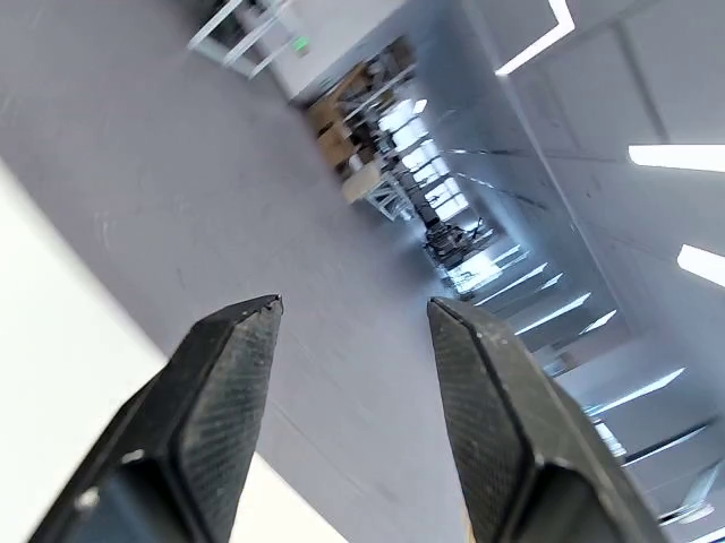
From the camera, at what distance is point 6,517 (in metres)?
0.209

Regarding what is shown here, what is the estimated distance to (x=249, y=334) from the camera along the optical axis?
3.05 inches

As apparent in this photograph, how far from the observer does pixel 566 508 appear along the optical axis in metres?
0.050

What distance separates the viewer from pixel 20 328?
0.904 ft

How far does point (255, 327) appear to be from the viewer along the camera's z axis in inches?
3.17

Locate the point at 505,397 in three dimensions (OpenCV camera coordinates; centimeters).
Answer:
(2.4, 1.8, 5.7)

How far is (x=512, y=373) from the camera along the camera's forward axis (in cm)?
6.1

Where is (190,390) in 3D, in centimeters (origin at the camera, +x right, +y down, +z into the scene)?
(-2.9, 1.7, 5.8)

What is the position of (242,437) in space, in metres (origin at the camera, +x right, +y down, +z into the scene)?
(-0.025, 0.032, 0.074)

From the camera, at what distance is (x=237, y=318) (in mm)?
75

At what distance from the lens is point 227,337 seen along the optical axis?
0.226ft

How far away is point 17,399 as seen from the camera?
249 mm
